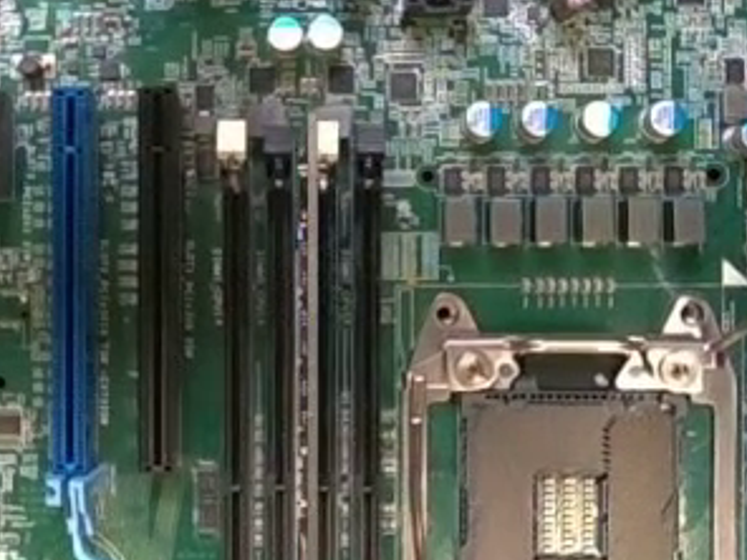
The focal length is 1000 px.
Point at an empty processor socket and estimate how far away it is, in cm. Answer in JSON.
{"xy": [579, 500], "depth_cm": 23.2}
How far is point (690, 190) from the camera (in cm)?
23.2
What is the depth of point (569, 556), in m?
0.23
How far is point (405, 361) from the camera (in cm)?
23.6
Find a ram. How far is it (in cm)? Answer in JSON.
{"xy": [309, 402], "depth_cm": 23.3}
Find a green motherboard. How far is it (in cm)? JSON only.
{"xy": [6, 329], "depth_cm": 24.3}
